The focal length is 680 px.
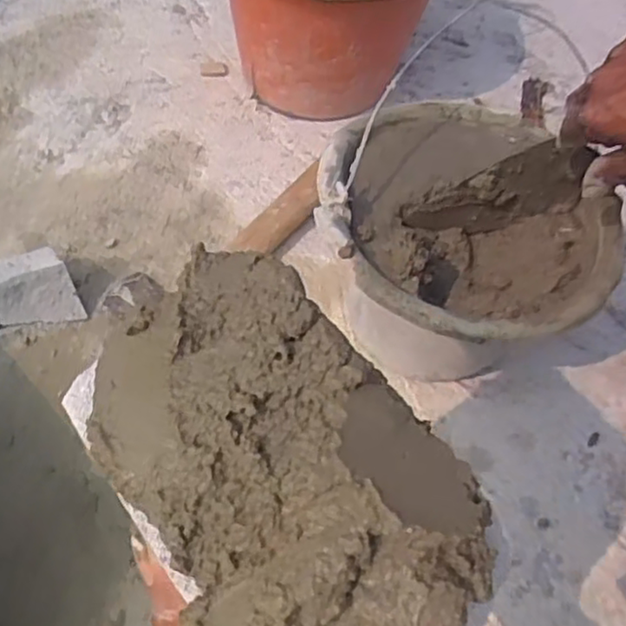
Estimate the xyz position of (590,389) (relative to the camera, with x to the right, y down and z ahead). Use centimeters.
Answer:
(25.5, 7.1, 67.5)

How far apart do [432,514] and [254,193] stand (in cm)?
62.2

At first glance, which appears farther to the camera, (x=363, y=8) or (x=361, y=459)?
(x=363, y=8)

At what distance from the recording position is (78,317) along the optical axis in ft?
2.201

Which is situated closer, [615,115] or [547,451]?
[615,115]

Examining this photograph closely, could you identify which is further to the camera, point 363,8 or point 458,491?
point 363,8

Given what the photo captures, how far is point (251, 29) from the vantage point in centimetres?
77.2

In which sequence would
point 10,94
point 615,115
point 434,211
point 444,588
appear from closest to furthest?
1. point 444,588
2. point 615,115
3. point 434,211
4. point 10,94

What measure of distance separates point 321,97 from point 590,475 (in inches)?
19.82

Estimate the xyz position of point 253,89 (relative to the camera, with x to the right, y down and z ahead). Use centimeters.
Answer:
(-7.7, -28.5, 85.4)

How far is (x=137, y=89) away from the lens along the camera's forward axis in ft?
2.882

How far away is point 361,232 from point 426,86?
1.426ft

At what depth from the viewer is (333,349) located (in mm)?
231

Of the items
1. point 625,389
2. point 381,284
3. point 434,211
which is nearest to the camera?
point 381,284

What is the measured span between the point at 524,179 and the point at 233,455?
43.3 centimetres

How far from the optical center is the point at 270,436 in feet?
0.728

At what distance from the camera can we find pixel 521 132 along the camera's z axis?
638 mm

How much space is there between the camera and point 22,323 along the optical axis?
0.659 m

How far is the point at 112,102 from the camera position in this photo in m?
0.863

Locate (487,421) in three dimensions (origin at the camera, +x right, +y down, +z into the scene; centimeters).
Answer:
(15.6, 9.8, 64.8)

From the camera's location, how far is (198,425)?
0.221 metres

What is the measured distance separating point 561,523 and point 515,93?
56.2cm

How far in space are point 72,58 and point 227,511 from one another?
86.7 cm
